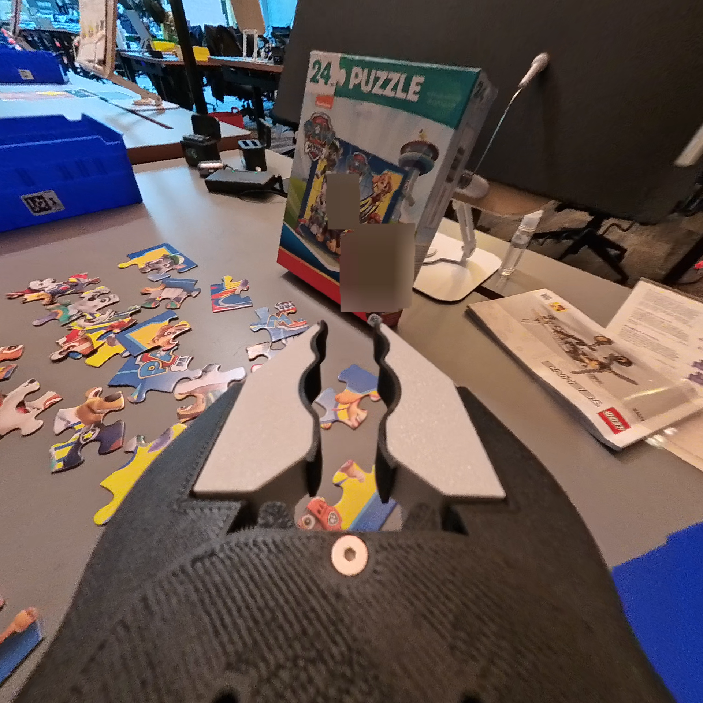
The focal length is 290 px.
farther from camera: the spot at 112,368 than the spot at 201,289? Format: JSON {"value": false}
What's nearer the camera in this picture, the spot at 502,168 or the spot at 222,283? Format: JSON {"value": "spot at 502,168"}
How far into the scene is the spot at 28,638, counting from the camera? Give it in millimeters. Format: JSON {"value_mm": 152}
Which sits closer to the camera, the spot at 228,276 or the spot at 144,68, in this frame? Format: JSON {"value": "spot at 228,276"}
